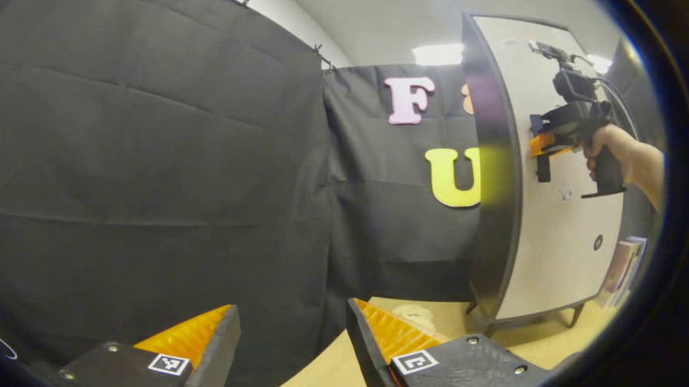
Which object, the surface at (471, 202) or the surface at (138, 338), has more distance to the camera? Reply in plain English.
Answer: The surface at (471, 202) is the farther one.
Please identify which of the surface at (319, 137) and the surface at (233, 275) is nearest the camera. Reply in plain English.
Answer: The surface at (233, 275).
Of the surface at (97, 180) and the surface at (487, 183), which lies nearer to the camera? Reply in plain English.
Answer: The surface at (97, 180), I think.
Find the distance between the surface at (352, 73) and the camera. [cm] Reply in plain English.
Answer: Looks like 168.7 cm.
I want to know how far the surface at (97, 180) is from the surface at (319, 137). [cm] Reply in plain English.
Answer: About 125.5 cm, straight-line.
